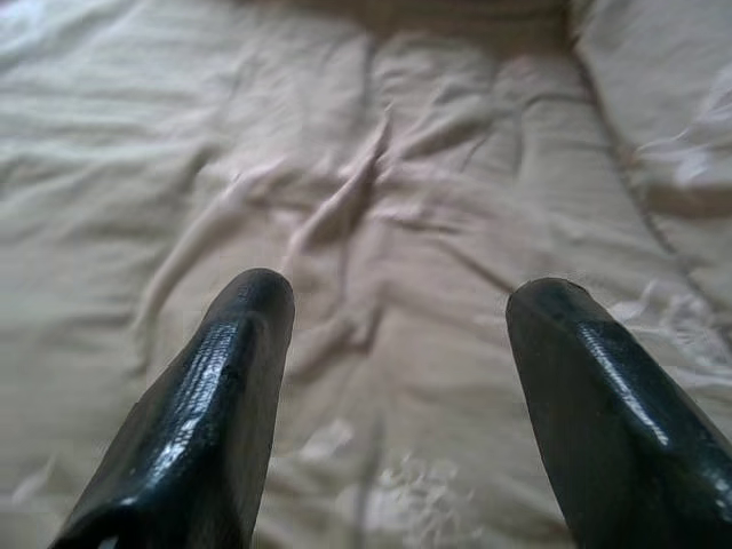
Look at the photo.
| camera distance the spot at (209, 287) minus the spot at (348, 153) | -9.1 cm |
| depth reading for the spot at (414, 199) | 37.5 cm |
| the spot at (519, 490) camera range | 25.2 cm |
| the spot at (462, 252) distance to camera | 34.7 cm |
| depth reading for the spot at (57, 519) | 22.7 cm |
